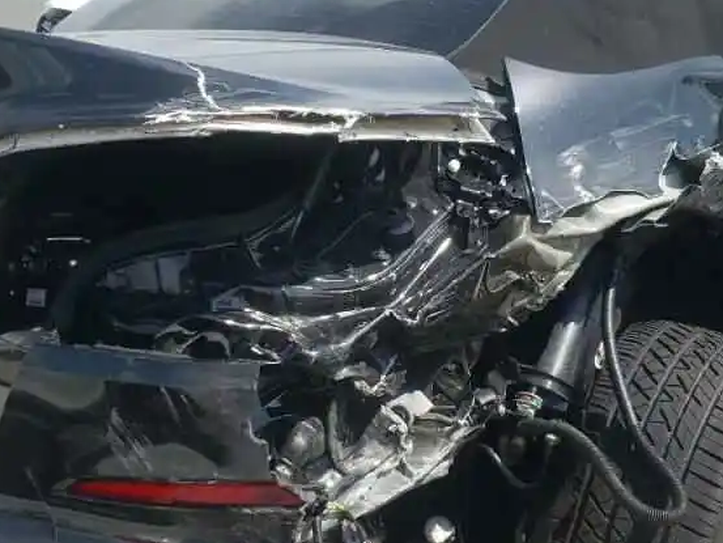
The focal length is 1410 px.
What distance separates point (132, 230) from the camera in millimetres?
2181

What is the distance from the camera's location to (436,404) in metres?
2.22

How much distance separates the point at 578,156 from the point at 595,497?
60cm

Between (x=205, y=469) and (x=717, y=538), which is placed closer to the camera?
(x=205, y=469)

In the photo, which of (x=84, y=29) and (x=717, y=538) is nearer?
(x=717, y=538)

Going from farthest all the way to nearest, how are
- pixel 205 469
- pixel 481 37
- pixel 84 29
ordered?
pixel 84 29, pixel 481 37, pixel 205 469

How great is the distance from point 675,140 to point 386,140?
590 mm

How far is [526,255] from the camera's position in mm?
2230

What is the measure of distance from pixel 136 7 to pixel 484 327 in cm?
149

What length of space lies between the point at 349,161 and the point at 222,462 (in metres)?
0.54

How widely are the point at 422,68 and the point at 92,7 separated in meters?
1.43

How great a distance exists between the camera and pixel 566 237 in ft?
7.43

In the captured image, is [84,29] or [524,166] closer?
[524,166]

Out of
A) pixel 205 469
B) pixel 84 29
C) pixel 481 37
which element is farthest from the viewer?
pixel 84 29

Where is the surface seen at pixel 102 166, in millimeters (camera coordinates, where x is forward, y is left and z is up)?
(2192, 396, 160)

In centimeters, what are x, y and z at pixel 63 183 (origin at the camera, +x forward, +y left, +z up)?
(219, 45, 13)

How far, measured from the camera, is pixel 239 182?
220cm

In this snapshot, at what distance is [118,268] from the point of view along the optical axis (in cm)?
212

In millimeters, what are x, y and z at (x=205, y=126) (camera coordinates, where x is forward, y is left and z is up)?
(1947, 212, 197)

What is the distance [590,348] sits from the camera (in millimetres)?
2423

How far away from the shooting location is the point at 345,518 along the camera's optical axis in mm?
2024

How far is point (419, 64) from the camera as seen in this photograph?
2.37 m

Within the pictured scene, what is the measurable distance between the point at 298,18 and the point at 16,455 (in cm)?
129
